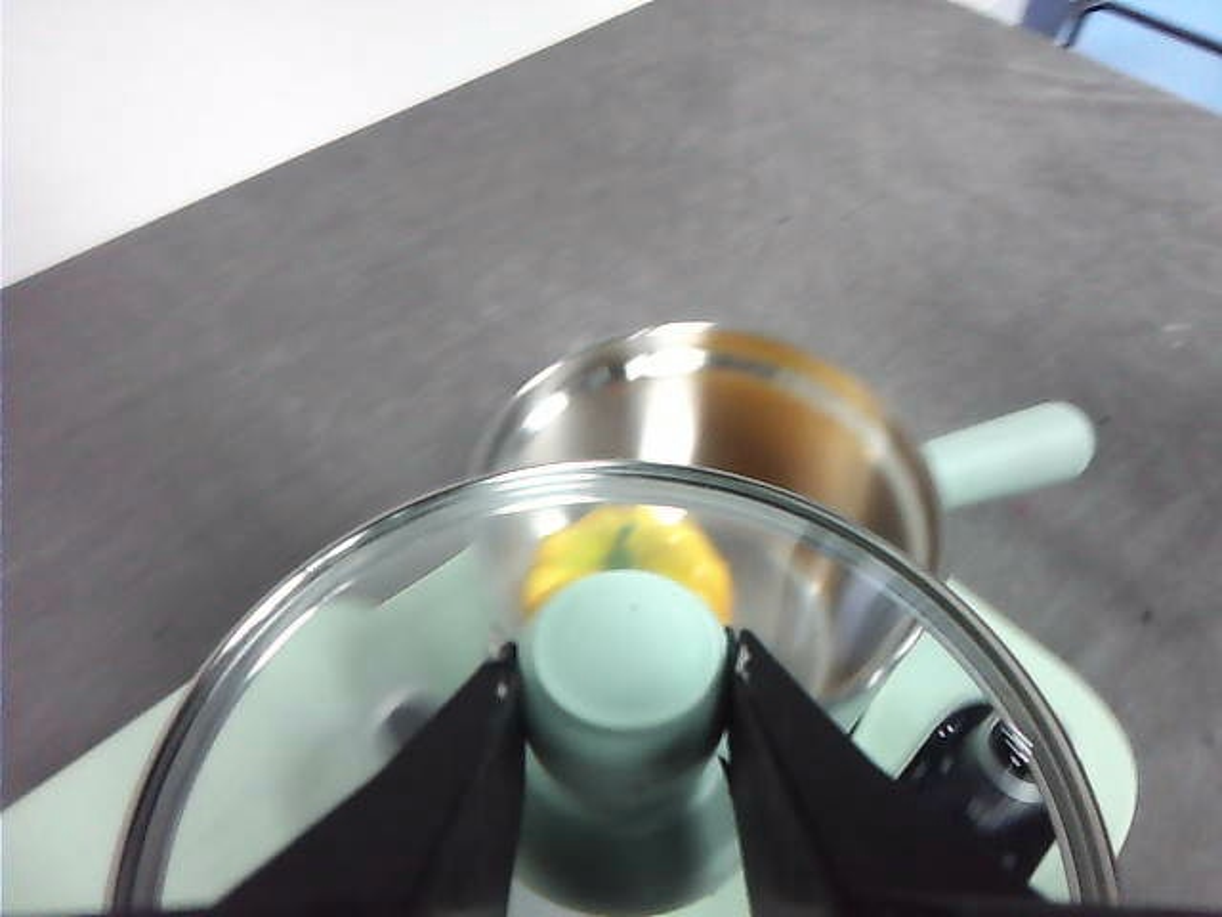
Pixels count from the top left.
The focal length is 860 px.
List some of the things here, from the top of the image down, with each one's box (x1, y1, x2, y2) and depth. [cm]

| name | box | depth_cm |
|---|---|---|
| metal saucepan | [474, 323, 1094, 707] | 32.1 |
| yellow toy | [521, 506, 733, 625] | 19.1 |

